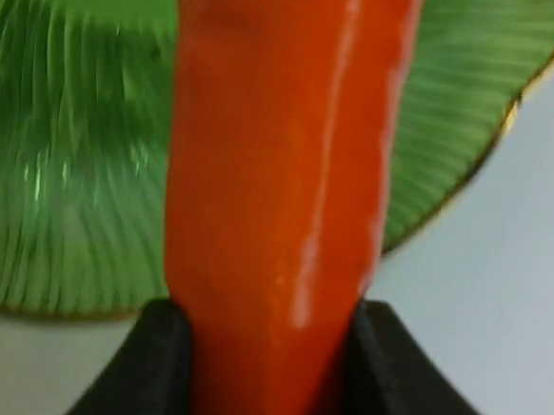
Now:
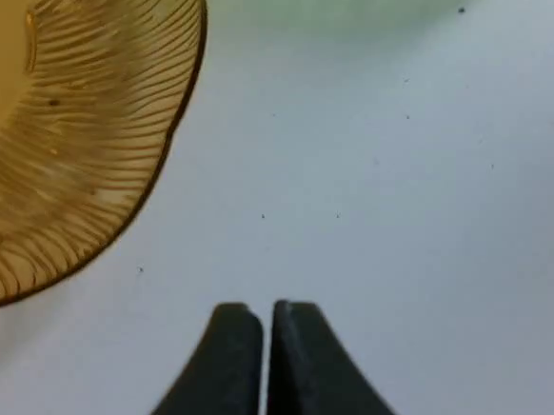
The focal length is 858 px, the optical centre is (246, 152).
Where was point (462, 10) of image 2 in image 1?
hidden
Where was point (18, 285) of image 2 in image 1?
out of view
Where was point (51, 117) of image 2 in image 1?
out of view
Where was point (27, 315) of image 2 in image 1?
out of view
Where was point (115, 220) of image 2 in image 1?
out of view
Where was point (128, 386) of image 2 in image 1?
out of view
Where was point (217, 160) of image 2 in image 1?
out of view
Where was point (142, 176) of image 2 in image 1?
out of view
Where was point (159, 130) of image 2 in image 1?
out of view
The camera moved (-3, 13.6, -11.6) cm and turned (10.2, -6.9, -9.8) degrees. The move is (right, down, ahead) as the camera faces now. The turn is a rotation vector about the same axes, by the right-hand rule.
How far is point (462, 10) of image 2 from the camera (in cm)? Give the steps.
Same point in image 1: hidden, so can't triangulate
Depth ≈ 36.1 cm
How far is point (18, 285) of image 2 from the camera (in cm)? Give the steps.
Same point in image 1: out of view, so can't triangulate
Depth ≈ 32.0 cm
